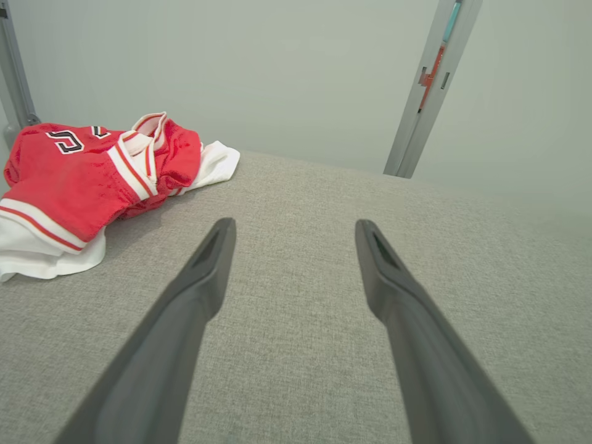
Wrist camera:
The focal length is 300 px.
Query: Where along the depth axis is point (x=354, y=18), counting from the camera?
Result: 23.3 inches
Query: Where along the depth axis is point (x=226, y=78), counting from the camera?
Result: 26.7 inches
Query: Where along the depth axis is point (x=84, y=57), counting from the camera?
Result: 26.7 inches
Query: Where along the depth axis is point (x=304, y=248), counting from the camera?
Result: 11.0 inches
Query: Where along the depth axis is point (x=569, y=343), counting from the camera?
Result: 9.3 inches
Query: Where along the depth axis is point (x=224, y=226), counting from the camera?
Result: 3.8 inches
